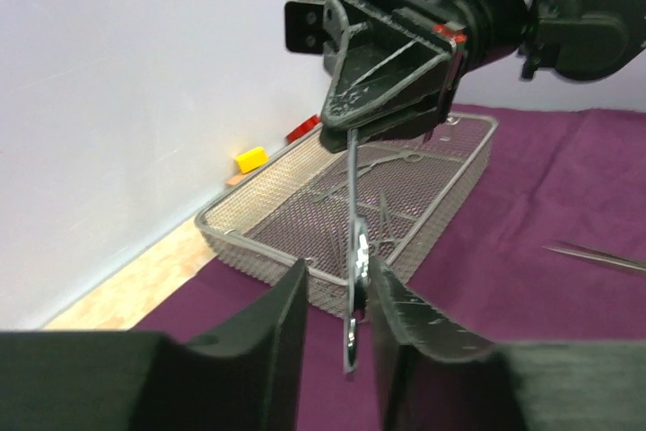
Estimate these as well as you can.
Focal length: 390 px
Measured against the claw, the tweezers at x=584, y=253 lies right.
The lateral offset of the tray at x=266, y=224 from the gripper fingertips is 3.9 in left.
